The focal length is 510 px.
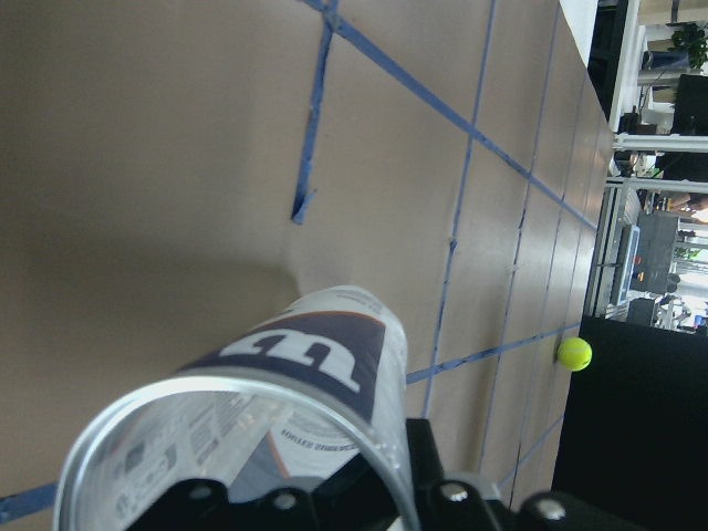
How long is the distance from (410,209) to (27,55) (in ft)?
0.96

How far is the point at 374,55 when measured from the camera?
0.34 m

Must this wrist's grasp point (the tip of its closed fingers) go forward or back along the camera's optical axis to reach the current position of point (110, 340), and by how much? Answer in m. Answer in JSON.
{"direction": "forward", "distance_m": 0.051}

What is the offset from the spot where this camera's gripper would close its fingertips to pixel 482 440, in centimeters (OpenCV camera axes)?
(16.1, 18.7, 55.3)

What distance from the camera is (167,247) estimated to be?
0.23 m

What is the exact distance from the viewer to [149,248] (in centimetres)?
22.0

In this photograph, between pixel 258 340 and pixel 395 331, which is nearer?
pixel 258 340

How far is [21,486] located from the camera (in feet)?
0.63

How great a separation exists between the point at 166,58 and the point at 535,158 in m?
0.59

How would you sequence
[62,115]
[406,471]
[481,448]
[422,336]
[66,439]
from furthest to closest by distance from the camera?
[481,448] > [422,336] > [66,439] > [62,115] > [406,471]

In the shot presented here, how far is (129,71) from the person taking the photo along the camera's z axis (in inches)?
7.84

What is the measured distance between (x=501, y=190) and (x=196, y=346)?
451 millimetres

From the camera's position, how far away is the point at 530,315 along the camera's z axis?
83.0 cm

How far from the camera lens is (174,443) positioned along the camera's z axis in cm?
17.8

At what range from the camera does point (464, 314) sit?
564 mm

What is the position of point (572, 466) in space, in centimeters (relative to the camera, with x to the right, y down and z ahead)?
(57.1, 53.9, 136.5)

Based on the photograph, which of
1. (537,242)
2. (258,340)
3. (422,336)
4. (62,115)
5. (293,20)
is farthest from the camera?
(537,242)

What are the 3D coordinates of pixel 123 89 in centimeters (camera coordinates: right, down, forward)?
(-9.1, -6.8, 19.8)

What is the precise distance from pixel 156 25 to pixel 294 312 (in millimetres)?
128

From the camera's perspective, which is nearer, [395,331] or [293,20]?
[395,331]

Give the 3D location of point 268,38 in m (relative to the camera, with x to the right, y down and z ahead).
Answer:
(-0.045, -0.114, 0.257)

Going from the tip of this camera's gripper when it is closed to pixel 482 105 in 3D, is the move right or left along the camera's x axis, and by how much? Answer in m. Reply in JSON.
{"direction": "right", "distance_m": 0.112}

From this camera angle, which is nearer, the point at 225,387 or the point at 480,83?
the point at 225,387

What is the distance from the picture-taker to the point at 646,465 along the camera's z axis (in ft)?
4.22

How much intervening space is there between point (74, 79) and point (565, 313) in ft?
3.52

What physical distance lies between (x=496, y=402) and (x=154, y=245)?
62.5 cm

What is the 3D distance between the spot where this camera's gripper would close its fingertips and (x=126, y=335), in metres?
0.13
